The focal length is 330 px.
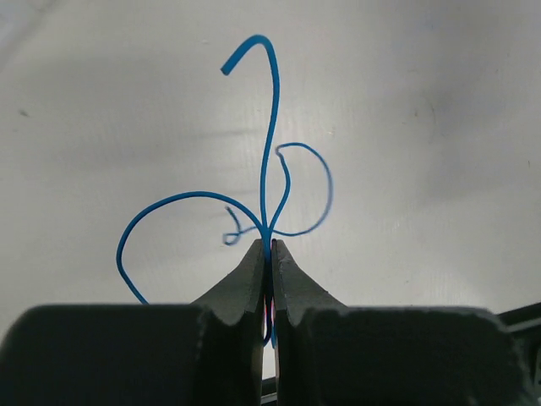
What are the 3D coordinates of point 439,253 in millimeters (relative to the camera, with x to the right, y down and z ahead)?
(165, 41, 322)

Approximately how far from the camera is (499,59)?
27.7 cm

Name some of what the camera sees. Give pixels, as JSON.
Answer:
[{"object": "blue cable", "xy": [270, 135]}]

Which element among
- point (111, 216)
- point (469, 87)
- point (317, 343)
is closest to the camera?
point (317, 343)

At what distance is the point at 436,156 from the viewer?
29.2 centimetres

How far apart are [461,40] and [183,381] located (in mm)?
327

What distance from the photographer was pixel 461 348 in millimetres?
32

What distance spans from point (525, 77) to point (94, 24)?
1.130 ft

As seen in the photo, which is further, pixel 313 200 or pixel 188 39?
pixel 313 200

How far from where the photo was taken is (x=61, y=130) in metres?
0.232

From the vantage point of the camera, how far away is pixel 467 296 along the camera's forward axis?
0.345 meters

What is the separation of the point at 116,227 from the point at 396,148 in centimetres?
23.7

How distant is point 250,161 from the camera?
0.264m

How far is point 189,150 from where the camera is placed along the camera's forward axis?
0.253 meters

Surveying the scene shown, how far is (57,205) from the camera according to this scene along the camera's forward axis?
24.6 centimetres

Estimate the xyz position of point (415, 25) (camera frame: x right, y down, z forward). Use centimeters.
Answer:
(11.5, -14.5, 25.8)

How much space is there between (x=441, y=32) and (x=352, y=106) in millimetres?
93
